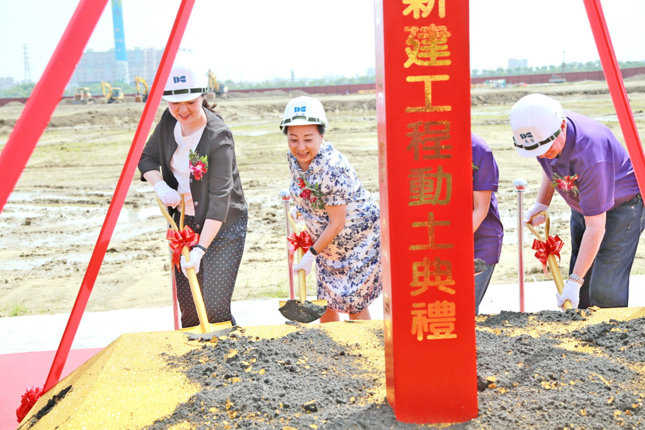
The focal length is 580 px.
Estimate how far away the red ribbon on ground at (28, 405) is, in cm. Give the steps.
Opposite edges: (42, 387), (16, 420)
True size ≈ 17.9 cm
Size in the image = √((42 − 16)² + (420 − 387)²) = 42 px
Depth = focal length × true size / size in the image = 580 × 17.9 / 42 = 247.2 cm
